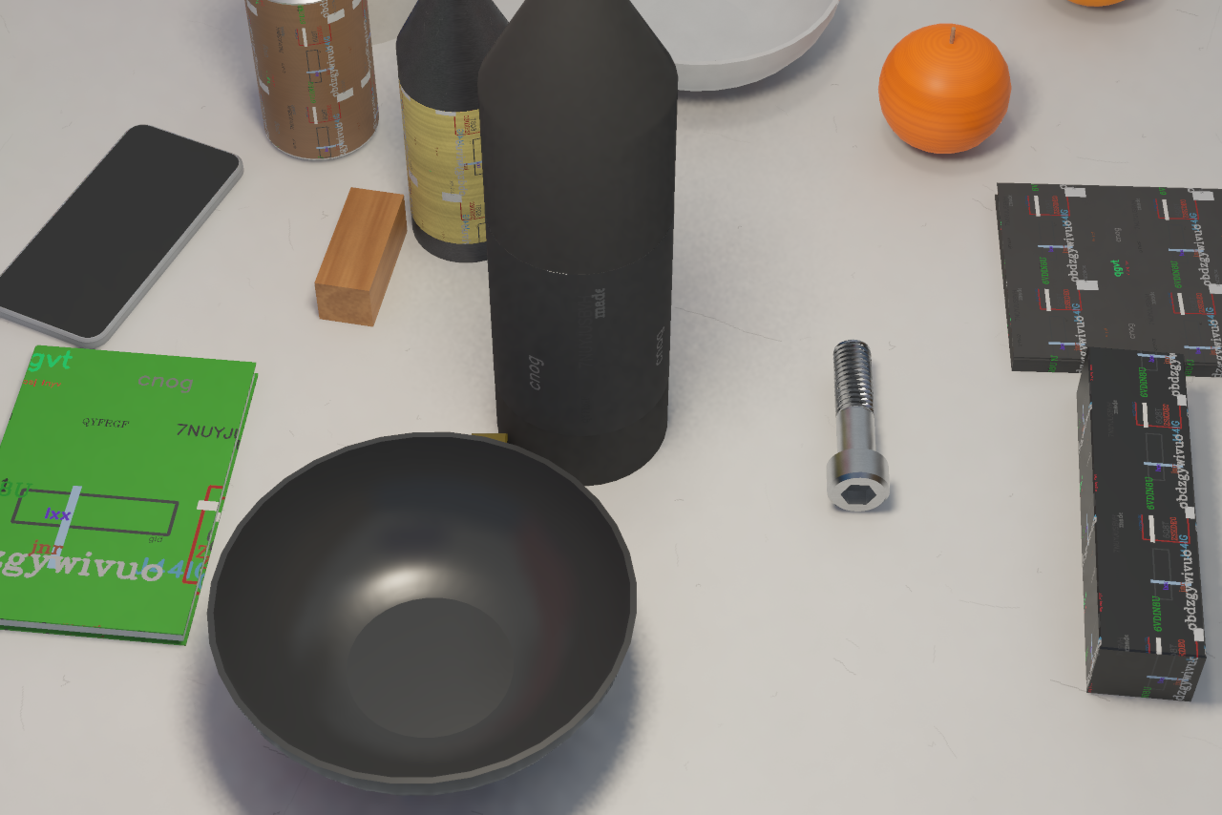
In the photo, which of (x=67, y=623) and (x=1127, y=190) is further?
(x=1127, y=190)

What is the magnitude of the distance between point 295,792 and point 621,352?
9.95 inches

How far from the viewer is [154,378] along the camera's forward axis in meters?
1.188

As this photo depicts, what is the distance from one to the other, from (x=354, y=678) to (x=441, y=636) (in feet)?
0.152

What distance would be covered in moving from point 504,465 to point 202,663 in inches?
6.72

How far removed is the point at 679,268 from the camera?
1252 millimetres

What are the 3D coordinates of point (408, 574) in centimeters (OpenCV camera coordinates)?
(-9.8, 8.1, 111.2)

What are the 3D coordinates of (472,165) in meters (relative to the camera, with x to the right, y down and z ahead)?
(-0.073, -0.126, 1.199)

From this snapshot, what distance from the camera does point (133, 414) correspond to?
3.846ft

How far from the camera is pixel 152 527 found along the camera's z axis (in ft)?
3.694

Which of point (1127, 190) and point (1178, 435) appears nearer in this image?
point (1178, 435)

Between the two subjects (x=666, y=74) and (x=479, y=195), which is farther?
(x=479, y=195)

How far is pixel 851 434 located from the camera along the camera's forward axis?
1.145 m

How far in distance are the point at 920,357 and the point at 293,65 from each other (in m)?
0.374

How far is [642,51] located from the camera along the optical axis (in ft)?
3.210

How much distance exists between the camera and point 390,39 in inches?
54.04

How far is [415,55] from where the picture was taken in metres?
1.157
